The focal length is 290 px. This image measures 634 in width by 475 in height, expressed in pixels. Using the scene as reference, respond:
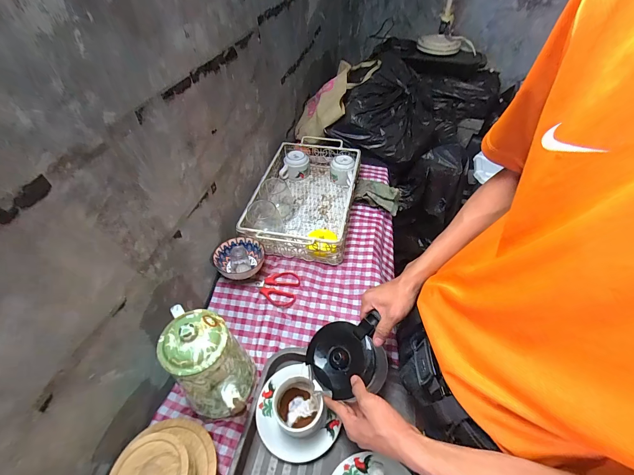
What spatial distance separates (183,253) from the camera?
54.7 cm

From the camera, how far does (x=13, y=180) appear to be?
0.27 m

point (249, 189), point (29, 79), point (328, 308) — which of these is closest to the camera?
point (29, 79)

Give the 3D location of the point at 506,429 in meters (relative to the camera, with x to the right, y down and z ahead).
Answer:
(0.195, 0.198, 0.304)

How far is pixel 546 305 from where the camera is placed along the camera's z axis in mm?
249

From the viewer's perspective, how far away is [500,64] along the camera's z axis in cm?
139.9

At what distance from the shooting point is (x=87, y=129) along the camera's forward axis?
326 mm

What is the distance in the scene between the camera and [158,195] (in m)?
0.46

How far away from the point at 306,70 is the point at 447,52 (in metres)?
0.70

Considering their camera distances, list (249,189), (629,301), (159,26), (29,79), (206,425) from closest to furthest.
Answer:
(629,301), (29,79), (159,26), (206,425), (249,189)

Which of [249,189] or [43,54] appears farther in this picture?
[249,189]

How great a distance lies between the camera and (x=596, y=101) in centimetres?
22.0

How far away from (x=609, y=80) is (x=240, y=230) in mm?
611

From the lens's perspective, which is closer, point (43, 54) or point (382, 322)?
point (43, 54)

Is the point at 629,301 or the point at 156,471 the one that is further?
the point at 156,471

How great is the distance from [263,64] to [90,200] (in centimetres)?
61.5

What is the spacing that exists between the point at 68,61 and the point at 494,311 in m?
0.50

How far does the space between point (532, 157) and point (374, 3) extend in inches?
71.40

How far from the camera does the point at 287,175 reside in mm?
914

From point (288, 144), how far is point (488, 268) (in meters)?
0.73

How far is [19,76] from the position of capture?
0.846 ft

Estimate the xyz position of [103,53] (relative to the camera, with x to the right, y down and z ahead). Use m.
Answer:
(-0.238, -0.206, 0.328)

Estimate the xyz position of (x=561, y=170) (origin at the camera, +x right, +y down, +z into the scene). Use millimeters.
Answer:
(210, -57, 253)
